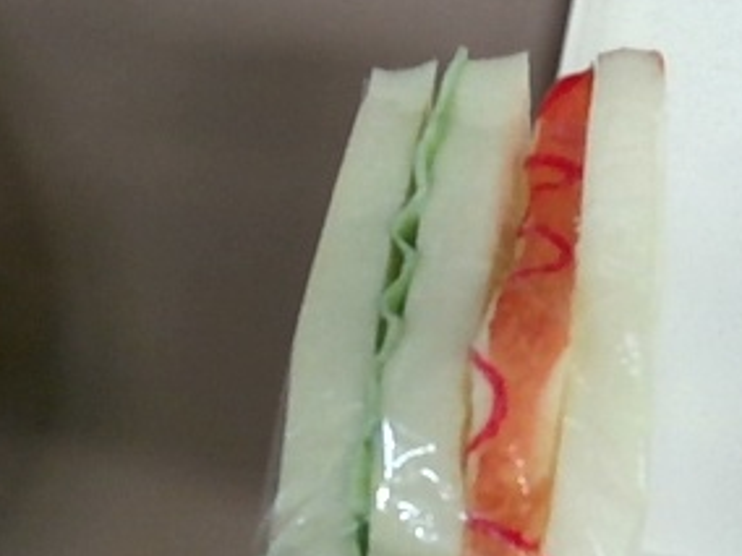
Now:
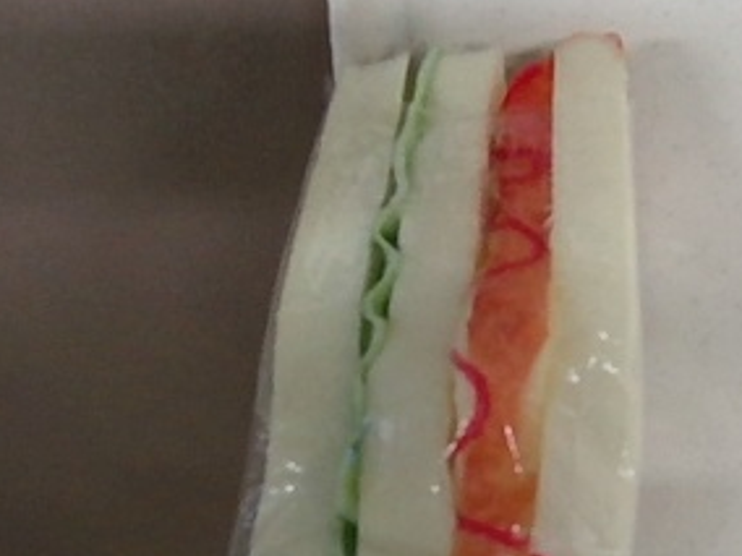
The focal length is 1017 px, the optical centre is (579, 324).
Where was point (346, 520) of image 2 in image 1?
moved
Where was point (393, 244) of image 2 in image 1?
moved
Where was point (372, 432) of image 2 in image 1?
moved
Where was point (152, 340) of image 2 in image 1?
hidden
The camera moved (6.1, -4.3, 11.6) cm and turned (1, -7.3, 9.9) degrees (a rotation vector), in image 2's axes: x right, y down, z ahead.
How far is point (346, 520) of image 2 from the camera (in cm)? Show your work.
Match in image 1: it moved, so can't triangulate
Depth by eye ≈ 11.8 cm
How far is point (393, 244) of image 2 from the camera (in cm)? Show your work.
Match in image 1: it moved, so can't triangulate
Depth by eye ≈ 13.6 cm
